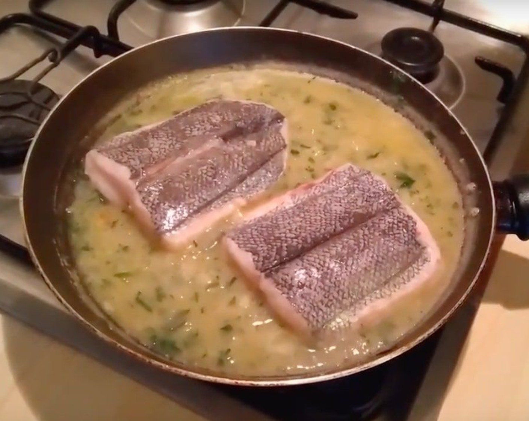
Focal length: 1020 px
The pan rim seen at (234, 378) measures 25.9 centimetres across.
The gas burner seen at (437, 79) appears at a camera distance of 80.0 centimetres.
The true width of the skin-on fish fillet seen at (333, 250) is 9.4 centimetres.
Width-wise, the black burner cap seen at (413, 52) comes in at 4.7 centimetres.
